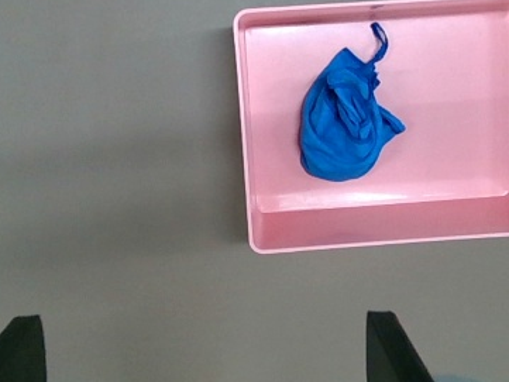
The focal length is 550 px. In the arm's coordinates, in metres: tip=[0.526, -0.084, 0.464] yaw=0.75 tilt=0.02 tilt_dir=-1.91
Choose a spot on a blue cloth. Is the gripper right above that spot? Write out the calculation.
Blue cloth: at (346, 128)
Spot straight below the gripper: (236, 126)
Offset right in the image: about 0.117 m
Offset up in the image: about 0.001 m
Image right, in the arm's axes = (cos(yaw), sin(yaw)) = (cos(0.75), sin(0.75)) = (0.732, 0.682)
Image up, in the arm's axes = (-sin(yaw), cos(yaw)) = (-0.682, 0.732)
Move = offset right * image right + offset up * image up = 0.117 * (0.732, 0.682) + 0.001 * (-0.682, 0.732) = (0.085, 0.081) m
Goal = tip + move = (0.526, -0.084) + (0.085, 0.081) = (0.611, -0.003) m
Distance to move = sqrt(0.085^2 + 0.081^2) = 0.117 m
Lined up (within 0.02 m)? 0.117 >= 0.02, so no
